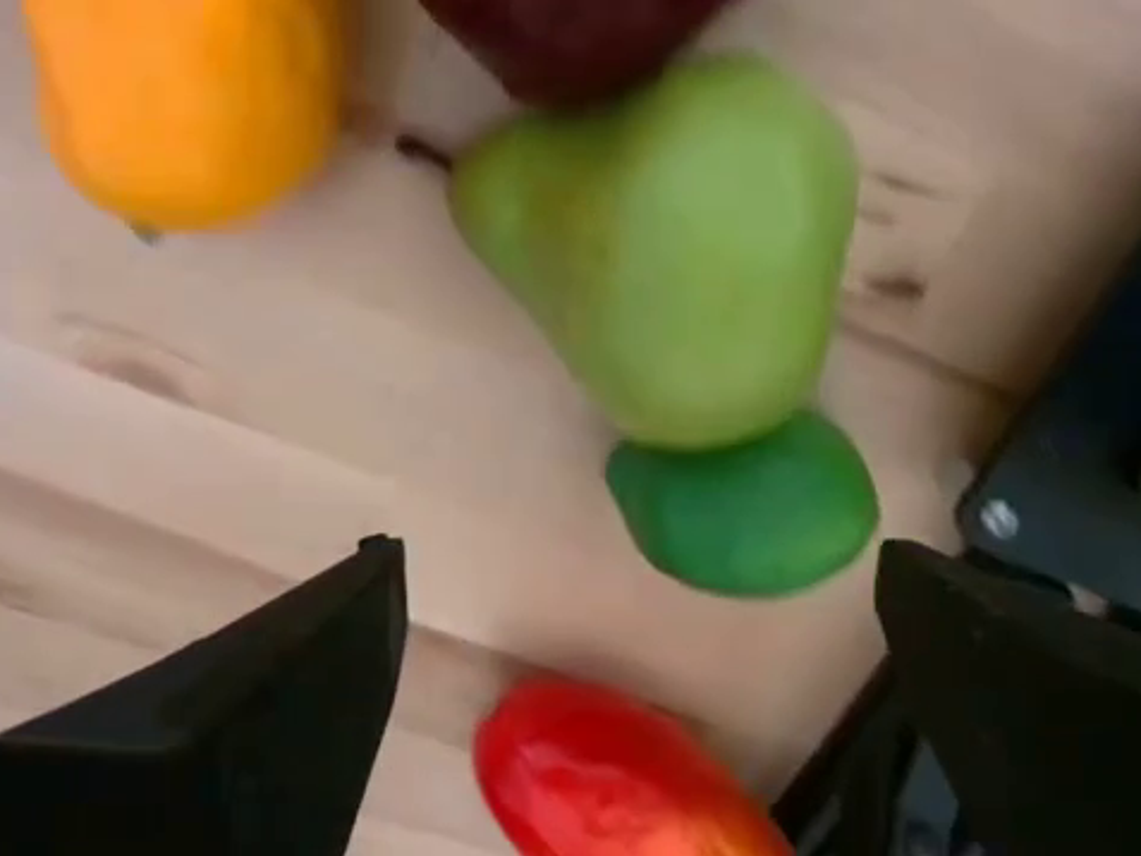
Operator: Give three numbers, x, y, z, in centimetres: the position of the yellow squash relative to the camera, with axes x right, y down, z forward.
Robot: (-6.9, -6.3, 13.7)
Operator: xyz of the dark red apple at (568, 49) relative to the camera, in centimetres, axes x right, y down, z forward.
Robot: (-0.2, -6.7, 13.2)
